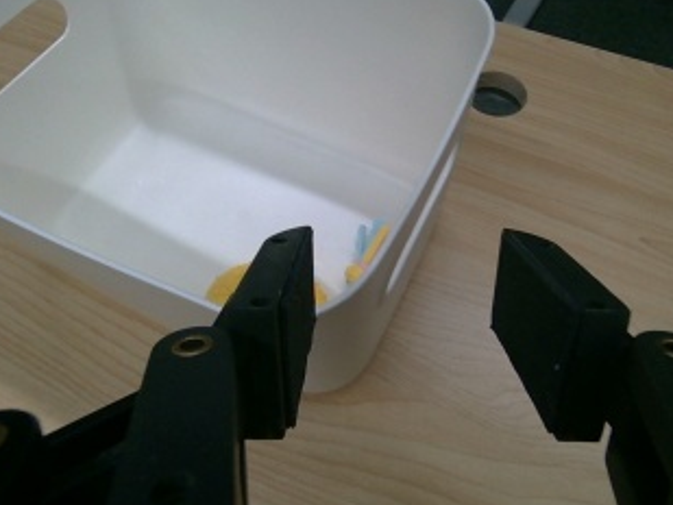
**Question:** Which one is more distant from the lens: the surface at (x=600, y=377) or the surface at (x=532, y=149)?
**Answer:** surface at (x=532, y=149)

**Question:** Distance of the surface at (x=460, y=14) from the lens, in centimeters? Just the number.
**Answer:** 21.6

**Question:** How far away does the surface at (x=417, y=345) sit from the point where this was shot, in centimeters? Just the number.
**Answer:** 28.3

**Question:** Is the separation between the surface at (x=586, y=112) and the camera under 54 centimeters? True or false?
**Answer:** True

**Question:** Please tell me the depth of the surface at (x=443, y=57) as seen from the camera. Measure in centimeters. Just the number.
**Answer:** 24.3

